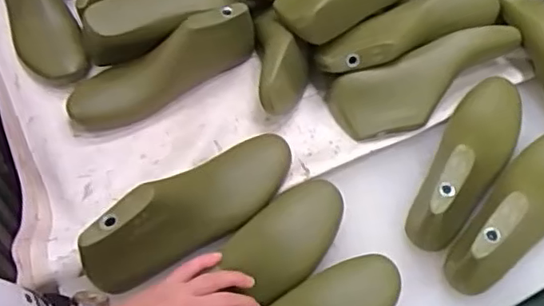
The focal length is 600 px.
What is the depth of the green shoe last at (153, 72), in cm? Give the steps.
Opposite edges: (72, 121), (251, 17)
Real span ≈ 25.8 cm
Span in pixels = √((251 - 72)² + (121 - 17)²) = 207 px
Distance = focal length · real span / span in pixels = 600 · 25.8 / 207 = 74.8 cm
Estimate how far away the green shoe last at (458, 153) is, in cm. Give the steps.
Opposite edges: (504, 78), (427, 251)
Real span ≈ 21.8 cm
Span in pixels = √((504 - 427)² + (251 - 78)²) = 189 px
Distance = focal length · real span / span in pixels = 600 · 21.8 / 189 = 69.2 cm
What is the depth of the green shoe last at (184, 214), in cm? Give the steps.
Opposite edges: (83, 267), (289, 148)
Real span ≈ 25.6 cm
Span in pixels = √((289 - 83)² + (267 - 148)²) = 238 px
Distance = focal length · real span / span in pixels = 600 · 25.6 / 238 = 64.5 cm
